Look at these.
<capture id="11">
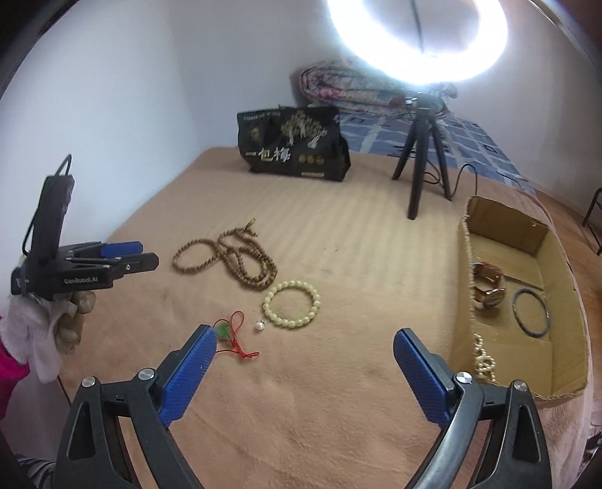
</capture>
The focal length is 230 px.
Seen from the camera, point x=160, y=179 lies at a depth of 20.6 in.
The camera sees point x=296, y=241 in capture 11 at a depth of 12.6 in.
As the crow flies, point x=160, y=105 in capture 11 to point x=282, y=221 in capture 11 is 19.9 in.
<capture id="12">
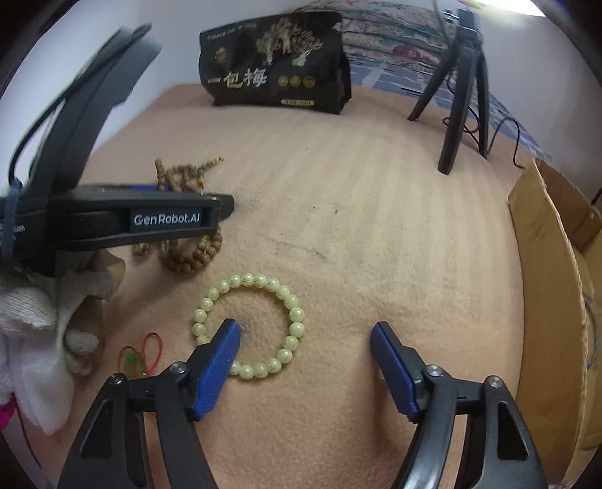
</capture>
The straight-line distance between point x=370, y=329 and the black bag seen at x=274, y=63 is 13.1 in.
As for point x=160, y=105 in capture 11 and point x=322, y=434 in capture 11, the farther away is point x=160, y=105 in capture 11.
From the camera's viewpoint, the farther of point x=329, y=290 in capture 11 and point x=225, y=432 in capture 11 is point x=329, y=290 in capture 11.
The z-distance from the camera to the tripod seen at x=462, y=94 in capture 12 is 5.7 in.
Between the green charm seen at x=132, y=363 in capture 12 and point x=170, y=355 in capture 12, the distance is 1.2 in.
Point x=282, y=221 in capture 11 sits 13.9 in from the camera.
